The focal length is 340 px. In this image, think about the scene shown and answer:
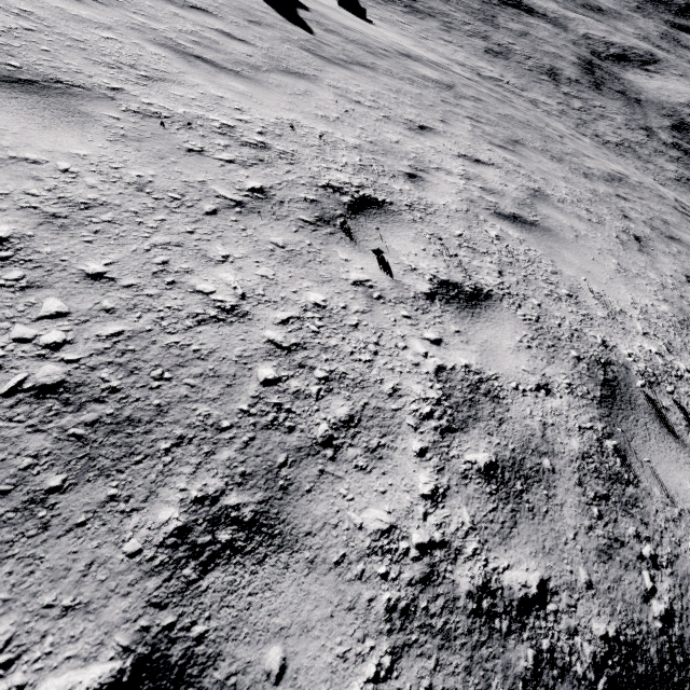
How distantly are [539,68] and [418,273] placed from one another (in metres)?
49.6

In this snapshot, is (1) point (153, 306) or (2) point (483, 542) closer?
(2) point (483, 542)

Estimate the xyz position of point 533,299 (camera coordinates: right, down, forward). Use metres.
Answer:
(1.48, -0.36, 2.71)

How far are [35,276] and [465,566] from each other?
1.78 meters

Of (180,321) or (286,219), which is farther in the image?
(286,219)

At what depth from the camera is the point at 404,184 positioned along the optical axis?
11.1 ft

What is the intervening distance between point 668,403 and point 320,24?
12.8 metres

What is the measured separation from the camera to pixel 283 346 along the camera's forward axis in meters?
1.43

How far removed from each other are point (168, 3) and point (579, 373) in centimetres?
724

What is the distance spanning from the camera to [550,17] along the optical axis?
2315 inches

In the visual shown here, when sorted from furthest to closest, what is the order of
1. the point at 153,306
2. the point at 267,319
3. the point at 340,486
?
the point at 267,319
the point at 153,306
the point at 340,486

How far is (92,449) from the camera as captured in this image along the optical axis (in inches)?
37.8

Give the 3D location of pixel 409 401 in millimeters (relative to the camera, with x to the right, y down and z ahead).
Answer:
(278, 245, 1496)

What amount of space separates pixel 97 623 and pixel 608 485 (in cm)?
198

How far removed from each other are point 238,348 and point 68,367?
52 centimetres

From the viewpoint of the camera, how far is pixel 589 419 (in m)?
1.91

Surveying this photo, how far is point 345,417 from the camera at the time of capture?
1.32 metres

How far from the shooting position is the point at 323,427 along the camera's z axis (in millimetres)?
1260

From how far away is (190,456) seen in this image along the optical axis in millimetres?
1037

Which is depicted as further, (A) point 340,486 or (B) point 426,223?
(B) point 426,223

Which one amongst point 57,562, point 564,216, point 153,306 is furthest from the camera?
point 564,216

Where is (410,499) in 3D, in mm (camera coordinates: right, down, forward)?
(228, 540, 1204)

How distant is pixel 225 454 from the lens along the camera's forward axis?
1.08 m
